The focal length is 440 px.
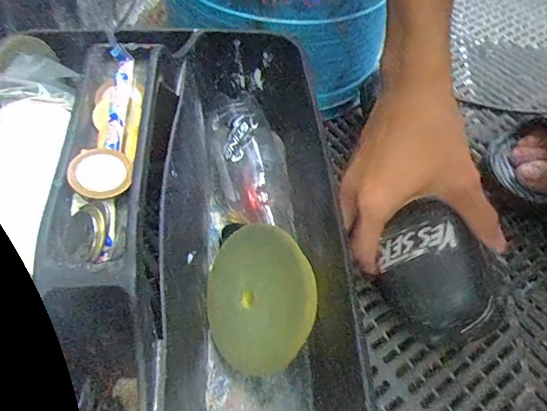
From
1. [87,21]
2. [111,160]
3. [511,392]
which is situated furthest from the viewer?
[87,21]

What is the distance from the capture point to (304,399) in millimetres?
315

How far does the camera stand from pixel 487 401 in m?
0.330

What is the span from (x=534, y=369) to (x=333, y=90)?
312 millimetres

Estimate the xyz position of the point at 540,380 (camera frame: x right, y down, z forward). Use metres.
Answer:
(0.208, 0.136, 0.343)

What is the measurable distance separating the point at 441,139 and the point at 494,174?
0.613 ft

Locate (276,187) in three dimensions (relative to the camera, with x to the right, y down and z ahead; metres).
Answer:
(0.003, -0.017, 0.418)

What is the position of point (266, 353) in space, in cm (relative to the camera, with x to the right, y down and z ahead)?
(-0.4, 9.5, 28.2)

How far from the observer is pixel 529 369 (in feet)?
1.138

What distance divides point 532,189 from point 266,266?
0.294 metres

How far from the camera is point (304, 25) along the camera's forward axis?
15.49 inches

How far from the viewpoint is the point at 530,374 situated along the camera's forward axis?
13.58 inches

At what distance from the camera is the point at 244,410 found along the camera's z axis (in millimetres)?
307

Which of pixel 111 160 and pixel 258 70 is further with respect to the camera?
pixel 258 70

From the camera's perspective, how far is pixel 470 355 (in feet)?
1.144

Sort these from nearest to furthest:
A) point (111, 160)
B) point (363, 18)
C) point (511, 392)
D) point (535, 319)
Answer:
point (111, 160) → point (511, 392) → point (535, 319) → point (363, 18)

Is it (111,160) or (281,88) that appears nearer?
(111,160)

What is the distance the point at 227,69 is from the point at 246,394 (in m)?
0.276

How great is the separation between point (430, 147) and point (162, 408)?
22.3 centimetres

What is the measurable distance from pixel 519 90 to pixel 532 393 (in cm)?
38.7

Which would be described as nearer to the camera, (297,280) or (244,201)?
(297,280)

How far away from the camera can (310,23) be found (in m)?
0.393

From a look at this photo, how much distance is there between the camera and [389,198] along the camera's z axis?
0.990 feet
